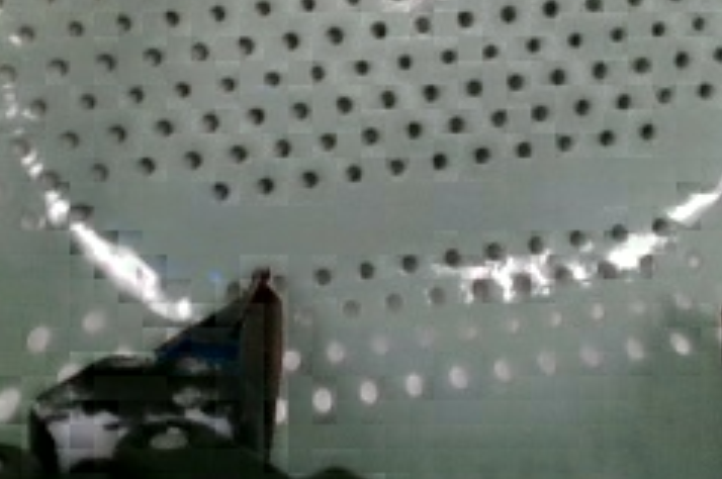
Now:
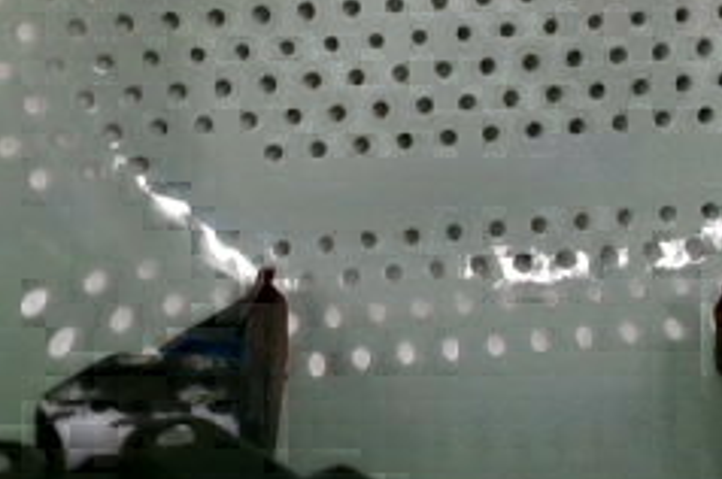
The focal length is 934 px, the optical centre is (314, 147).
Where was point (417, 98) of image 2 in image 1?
out of view
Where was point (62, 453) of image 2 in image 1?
on the gripper
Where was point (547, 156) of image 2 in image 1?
out of view
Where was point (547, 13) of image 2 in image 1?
out of view
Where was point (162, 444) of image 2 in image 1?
on the gripper
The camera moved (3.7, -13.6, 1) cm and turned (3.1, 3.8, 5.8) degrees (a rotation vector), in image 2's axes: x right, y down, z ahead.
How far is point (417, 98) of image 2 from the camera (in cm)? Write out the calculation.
In image 1: out of view, so can't triangulate
Estimated depth: about 17.9 cm
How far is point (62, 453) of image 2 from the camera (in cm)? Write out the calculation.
In image 1: it moves with the camera, so can't triangulate
Estimated depth: about 10.6 cm
